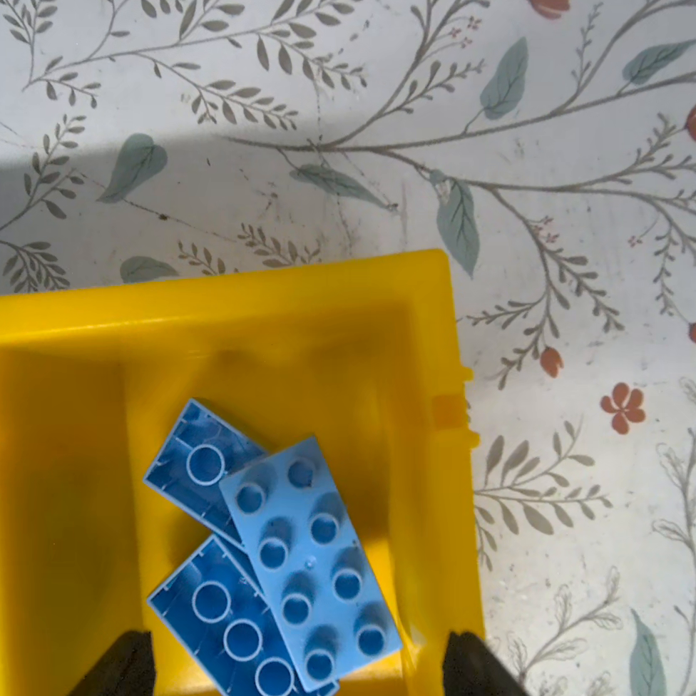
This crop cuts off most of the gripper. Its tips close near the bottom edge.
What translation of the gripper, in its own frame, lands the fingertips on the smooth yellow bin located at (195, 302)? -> 2.7 cm left, 5.4 cm up, 4.6 cm forward
